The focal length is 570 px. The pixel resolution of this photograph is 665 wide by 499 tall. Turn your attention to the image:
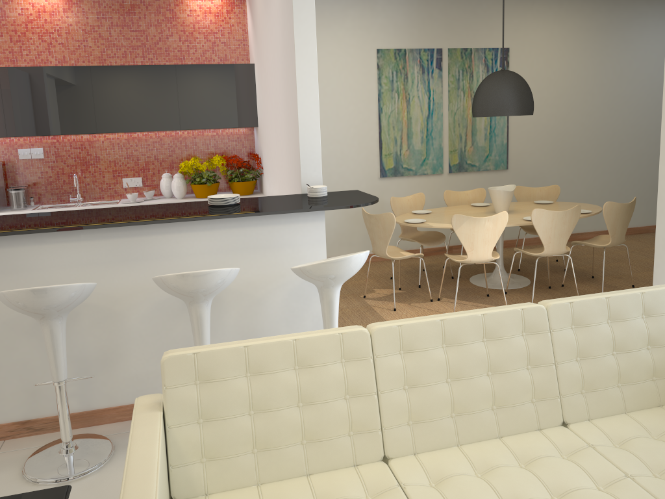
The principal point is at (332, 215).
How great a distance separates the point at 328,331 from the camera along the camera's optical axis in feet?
7.26

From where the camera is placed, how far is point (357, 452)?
2.16 meters

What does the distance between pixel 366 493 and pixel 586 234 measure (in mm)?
6716

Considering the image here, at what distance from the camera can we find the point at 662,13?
762 centimetres

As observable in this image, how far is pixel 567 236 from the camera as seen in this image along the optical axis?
5.19 meters

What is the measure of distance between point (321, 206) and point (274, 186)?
1967mm

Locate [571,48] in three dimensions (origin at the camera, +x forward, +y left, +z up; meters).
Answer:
(7.35, -3.05, 2.14)

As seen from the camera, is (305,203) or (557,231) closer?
(305,203)

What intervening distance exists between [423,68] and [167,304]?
15.2ft

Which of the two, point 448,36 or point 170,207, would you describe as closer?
point 170,207

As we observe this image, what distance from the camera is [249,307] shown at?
3.55 meters

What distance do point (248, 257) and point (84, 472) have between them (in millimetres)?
1410

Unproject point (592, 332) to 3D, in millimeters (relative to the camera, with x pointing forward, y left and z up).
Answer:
(2460, -1113, -502)

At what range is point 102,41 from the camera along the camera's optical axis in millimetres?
5943

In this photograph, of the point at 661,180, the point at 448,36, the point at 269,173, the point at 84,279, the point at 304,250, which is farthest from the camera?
the point at 448,36

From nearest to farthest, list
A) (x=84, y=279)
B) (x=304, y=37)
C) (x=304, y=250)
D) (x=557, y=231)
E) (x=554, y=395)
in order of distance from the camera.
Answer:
(x=554, y=395)
(x=84, y=279)
(x=304, y=250)
(x=304, y=37)
(x=557, y=231)

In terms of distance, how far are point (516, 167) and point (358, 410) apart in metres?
5.85

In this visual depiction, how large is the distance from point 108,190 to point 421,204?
3406mm

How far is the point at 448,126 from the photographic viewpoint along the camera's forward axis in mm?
7049

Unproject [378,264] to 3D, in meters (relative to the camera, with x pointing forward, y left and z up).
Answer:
(6.93, -0.56, -0.59)

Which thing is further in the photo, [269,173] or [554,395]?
[269,173]

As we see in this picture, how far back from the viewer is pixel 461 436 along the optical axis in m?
2.26

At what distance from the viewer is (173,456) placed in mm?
2002
